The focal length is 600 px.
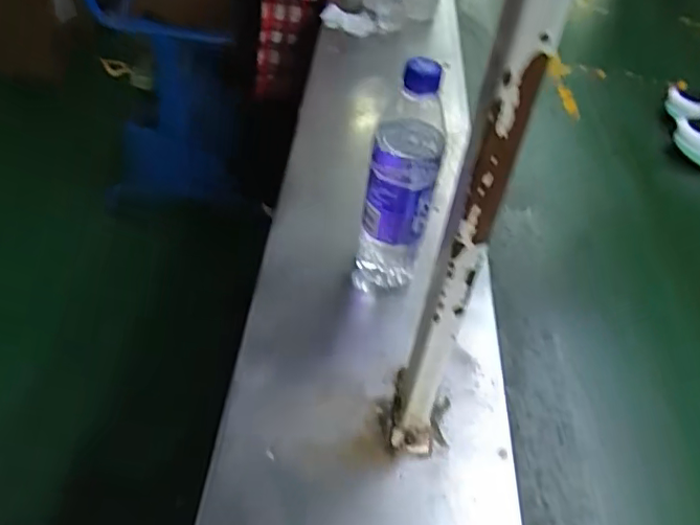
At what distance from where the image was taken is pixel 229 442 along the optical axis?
0.48 m

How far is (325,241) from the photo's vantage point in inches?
25.66

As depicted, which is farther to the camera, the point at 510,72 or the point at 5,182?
the point at 5,182

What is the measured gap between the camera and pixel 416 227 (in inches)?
21.28

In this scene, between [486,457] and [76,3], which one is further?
[76,3]

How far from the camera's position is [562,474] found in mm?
493

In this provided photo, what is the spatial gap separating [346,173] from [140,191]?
1.06 m

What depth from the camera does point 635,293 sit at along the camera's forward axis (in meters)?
0.65

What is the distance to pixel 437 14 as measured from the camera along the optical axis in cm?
97.8

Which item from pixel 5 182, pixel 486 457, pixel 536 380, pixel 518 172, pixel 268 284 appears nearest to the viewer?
pixel 486 457

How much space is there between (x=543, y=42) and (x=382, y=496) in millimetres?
341

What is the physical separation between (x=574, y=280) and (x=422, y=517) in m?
0.35

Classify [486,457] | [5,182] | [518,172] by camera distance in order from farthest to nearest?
[5,182]
[518,172]
[486,457]

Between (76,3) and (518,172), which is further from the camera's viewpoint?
(76,3)

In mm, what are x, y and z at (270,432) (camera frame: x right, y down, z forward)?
(-63, 136, 483)

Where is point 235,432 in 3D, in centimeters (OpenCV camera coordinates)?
(-9.0, 13.5, 48.2)

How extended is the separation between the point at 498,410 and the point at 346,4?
774 millimetres

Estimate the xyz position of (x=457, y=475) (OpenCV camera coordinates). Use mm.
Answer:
(85, 168, 467)

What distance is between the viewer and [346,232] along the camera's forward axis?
0.65 metres

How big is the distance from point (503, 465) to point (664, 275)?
1.047 ft

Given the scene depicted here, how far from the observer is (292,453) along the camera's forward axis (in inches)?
18.61

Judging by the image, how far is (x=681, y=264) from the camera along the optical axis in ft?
2.12

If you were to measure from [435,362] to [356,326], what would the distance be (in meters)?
0.19
